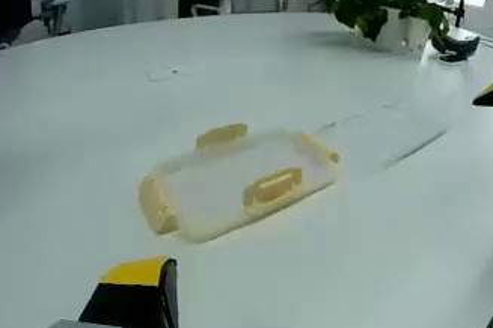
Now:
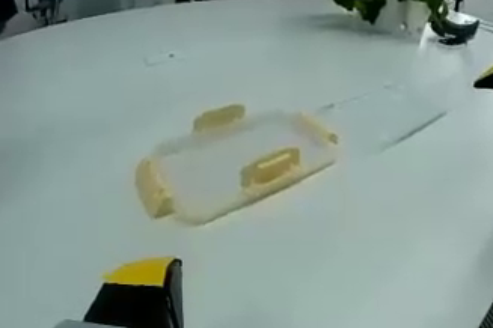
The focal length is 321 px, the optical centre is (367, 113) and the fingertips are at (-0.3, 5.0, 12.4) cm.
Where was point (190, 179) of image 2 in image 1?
[194, 197]
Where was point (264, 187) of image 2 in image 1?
[266, 206]
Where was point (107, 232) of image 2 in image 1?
[111, 246]
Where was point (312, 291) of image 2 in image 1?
[314, 307]
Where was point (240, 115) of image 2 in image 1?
[242, 133]
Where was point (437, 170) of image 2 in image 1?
[438, 189]
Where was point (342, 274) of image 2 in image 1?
[344, 291]
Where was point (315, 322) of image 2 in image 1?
out of view
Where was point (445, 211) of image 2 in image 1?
[446, 230]
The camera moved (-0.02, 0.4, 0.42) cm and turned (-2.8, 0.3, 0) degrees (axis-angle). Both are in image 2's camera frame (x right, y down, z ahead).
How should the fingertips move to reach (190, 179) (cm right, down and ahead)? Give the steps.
In image 1: (194, 197)
Lens distortion: too large to triangulate
Depth by eye ≈ 25.2 cm
Right of the camera ≈ -15.8 cm
Down from the camera ≈ 5.9 cm
From the fingertips = (right, down, depth) - fingertips = (-15.8, 5.9, 25.2) - (-0.3, 5.0, 12.4) = (-15.5, 0.9, 12.8) cm
Would closing now pinch that exact spot? no
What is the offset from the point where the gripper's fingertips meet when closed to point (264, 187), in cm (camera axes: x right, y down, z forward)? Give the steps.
In image 1: (266, 206)
Lens distortion: small
With the camera's turn undone = (266, 206) rotated by (2.8, -0.3, 0) degrees = (265, 189)
Shift in y = 189 - 187 = 2 px, too small to triangulate
Depth by eye ≈ 25.6 cm
Right of the camera ≈ -8.7 cm
Down from the camera ≈ 6.2 cm
From the fingertips = (right, down, depth) - fingertips = (-8.7, 6.2, 25.6) - (-0.3, 5.0, 12.4) = (-8.4, 1.2, 13.2) cm
Would closing now pinch that exact spot? no
